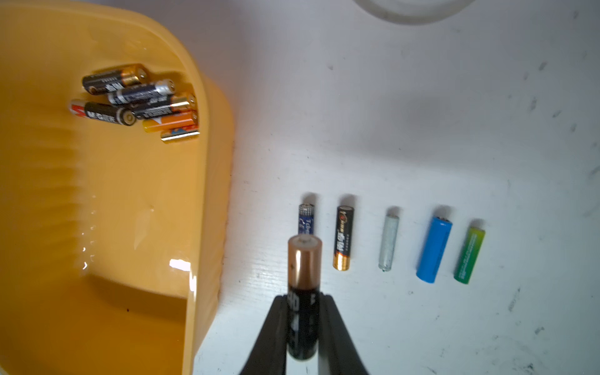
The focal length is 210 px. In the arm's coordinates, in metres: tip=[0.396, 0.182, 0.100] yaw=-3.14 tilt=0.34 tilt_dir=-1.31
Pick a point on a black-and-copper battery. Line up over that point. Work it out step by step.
Black-and-copper battery: pixel (305, 245)
Spot straight below the gripper: (300, 306)
Gap right in the image ≈ 0.002 m
Gap up in the image ≈ 0.031 m
Image right, in the arm's axes = (cos(yaw), sin(yaw)) = (cos(-3.14), sin(-3.14)) = (-1.000, -0.002)
Image up, in the arm's axes = (-sin(yaw), cos(yaw)) = (0.002, -1.000)
Move = gap right × image right + gap up × image up = 0.002 × (-1.000, -0.002) + 0.031 × (0.002, -1.000) = (-0.002, -0.031) m
Target = tip + move = (0.396, 0.182) + (-0.002, -0.031) = (0.394, 0.151) m
Distance to move = √((-0.002)² + (-0.031)²) = 0.031 m
Lined up before moving (within 0.02 m)? 0.031 ≥ 0.02, so no
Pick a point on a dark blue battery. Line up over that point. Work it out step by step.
Dark blue battery: pixel (307, 208)
Spot straight below the gripper: (300, 306)
Gap right in the image ≈ -0.002 m
Gap up in the image ≈ 0.023 m
Image right, in the arm's axes = (cos(yaw), sin(yaw)) = (cos(-3.14), sin(-3.14)) = (-1.000, -0.002)
Image up, in the arm's axes = (-sin(yaw), cos(yaw)) = (0.002, -1.000)
Move = gap right × image right + gap up × image up = -0.002 × (-1.000, -0.002) + 0.023 × (0.002, -1.000) = (0.002, -0.023) m
Target = tip + move = (0.396, 0.182) + (0.002, -0.023) = (0.398, 0.159) m
Distance to move = √(0.002² + (-0.023)²) = 0.023 m
Lined up before moving (within 0.02 m)? 0.023 ≥ 0.02, so no
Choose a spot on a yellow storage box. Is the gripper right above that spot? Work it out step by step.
Yellow storage box: pixel (113, 202)
Spot straight below the gripper: (300, 306)
Gap right in the image ≈ -0.179 m
Gap up in the image ≈ 0.021 m
Image right, in the arm's axes = (cos(yaw), sin(yaw)) = (cos(-3.14), sin(-3.14)) = (-1.000, -0.002)
Image up, in the arm's axes = (-sin(yaw), cos(yaw)) = (0.002, -1.000)
Move = gap right × image right + gap up × image up = -0.179 × (-1.000, -0.002) + 0.021 × (0.002, -1.000) = (0.179, -0.021) m
Target = tip + move = (0.396, 0.182) + (0.179, -0.021) = (0.575, 0.161) m
Distance to move = √(0.179² + (-0.021)²) = 0.180 m
Lined up (within 0.02 m)? 0.180 ≥ 0.02, so no
